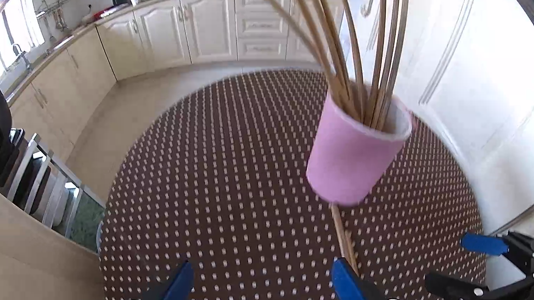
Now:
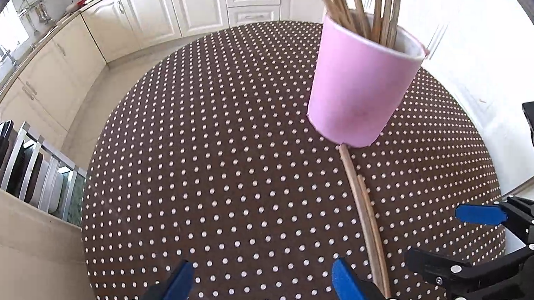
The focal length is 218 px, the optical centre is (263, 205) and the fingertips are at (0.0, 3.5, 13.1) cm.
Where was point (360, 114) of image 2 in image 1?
[351, 180]
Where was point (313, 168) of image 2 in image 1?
[307, 224]
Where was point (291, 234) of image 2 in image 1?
[286, 280]
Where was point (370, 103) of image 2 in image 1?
[359, 172]
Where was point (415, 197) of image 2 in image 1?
[396, 248]
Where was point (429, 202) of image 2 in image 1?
[409, 251]
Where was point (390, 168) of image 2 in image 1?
[375, 223]
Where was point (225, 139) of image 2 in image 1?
[234, 194]
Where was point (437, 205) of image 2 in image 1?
[416, 254]
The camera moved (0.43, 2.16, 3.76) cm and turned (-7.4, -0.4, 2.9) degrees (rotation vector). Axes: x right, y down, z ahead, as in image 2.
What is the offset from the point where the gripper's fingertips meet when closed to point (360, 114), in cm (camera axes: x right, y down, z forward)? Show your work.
In image 1: (351, 180)
Lens distortion: too large to triangulate
Estimated depth ≈ 15.5 cm
Right of the camera ≈ 8.0 cm
Down from the camera ≈ -7.5 cm
From the fingertips = (right, down, depth) - fingertips = (8.0, -7.5, 15.5) - (0.0, 3.5, 13.1) = (8.0, -11.0, 2.4) cm
Would closing now pinch that exact spot? no
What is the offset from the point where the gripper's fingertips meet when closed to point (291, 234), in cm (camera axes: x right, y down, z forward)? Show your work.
In image 1: (286, 280)
Lens distortion: too large to triangulate
Estimated depth ≈ 16.6 cm
Right of the camera = (x - centre x) × depth / focal length = (291 - 263) × 16.6 / 218 = 2.1 cm
Down from the camera = (y - centre y) × depth / focal length = (234 - 205) × 16.6 / 218 = 2.2 cm
From the fingertips = (right, down, depth) - fingertips = (2.1, 2.2, 16.6) - (0.0, 3.5, 13.1) = (2.1, -1.3, 3.5) cm
Would closing now pinch that exact spot? no
